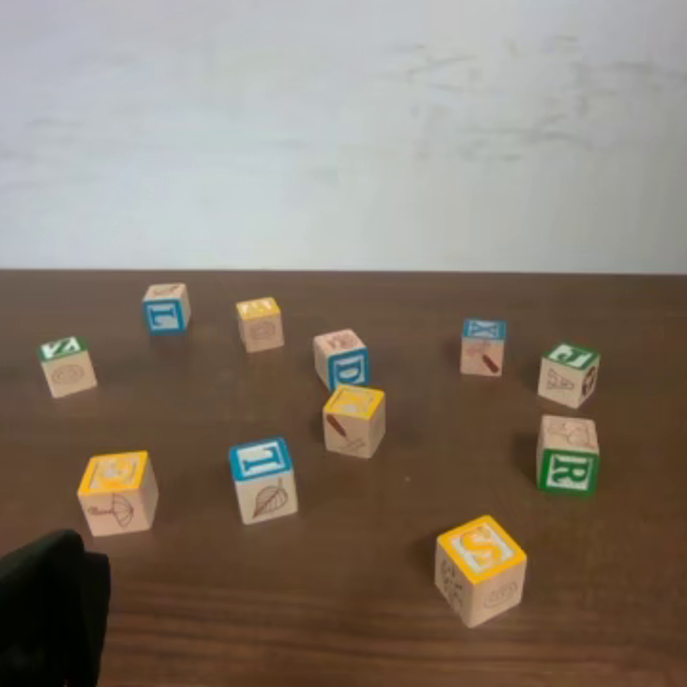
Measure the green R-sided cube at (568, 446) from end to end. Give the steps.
Actual span ≈ 4.1 cm
Edges: (565, 493), (571, 419)
Span in the image = √((571 - 565)² + (493 - 419)²) = 74 px
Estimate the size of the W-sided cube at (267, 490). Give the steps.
Actual span ≈ 4.1 cm
Edges: (257, 443), (273, 518)
Span in the image = √((273 - 257)² + (518 - 443)²) = 77 px
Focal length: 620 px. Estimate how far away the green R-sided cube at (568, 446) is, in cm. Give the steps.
Distance = focal length · actual span / span in the image = 620 · 4.1 / 74 = 34.4 cm
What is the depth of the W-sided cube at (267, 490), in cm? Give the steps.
Distance = focal length · actual span / span in the image = 620 · 4.1 / 77 = 33.0 cm
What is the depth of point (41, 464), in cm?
37.2
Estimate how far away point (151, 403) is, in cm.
42.6
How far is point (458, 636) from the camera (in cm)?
27.0
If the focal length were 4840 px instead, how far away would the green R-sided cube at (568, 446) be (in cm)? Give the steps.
Distance = focal length · actual span / span in the image = 4840 · 4.1 / 74 = 268.2 cm
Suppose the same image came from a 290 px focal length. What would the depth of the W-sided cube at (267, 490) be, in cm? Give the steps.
Distance = focal length · actual span / span in the image = 290 · 4.1 / 77 = 15.4 cm
